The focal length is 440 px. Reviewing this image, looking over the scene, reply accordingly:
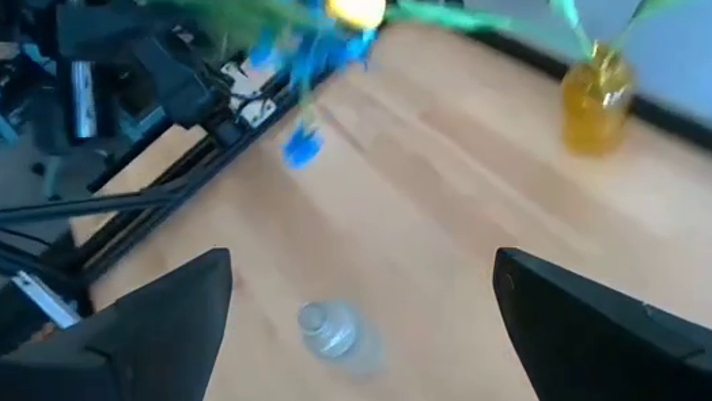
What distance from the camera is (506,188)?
0.536m

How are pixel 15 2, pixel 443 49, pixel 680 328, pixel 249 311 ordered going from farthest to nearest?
pixel 443 49, pixel 249 311, pixel 15 2, pixel 680 328

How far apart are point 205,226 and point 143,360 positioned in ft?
2.141

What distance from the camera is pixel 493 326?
0.467m

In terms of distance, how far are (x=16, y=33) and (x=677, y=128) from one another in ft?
1.966

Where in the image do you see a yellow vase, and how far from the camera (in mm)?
[597, 105], 458 mm

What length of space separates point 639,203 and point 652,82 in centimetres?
15.5

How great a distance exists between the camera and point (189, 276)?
3.23 inches

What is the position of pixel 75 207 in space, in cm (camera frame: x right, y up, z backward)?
(-41.5, -1.0, -61.9)

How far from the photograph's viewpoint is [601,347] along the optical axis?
0.078 metres

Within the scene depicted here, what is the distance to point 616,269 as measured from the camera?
0.454 metres

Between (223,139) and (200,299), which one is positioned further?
(223,139)

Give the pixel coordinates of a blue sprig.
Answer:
(309, 18)

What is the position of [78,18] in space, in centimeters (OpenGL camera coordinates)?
(-16.3, 10.7, -24.4)

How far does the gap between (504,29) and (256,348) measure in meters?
0.555

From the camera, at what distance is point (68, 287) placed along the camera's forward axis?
67.0cm

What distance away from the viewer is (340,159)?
64.7 cm

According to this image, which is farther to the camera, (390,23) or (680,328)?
(390,23)

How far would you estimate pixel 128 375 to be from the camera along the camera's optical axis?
0.189ft
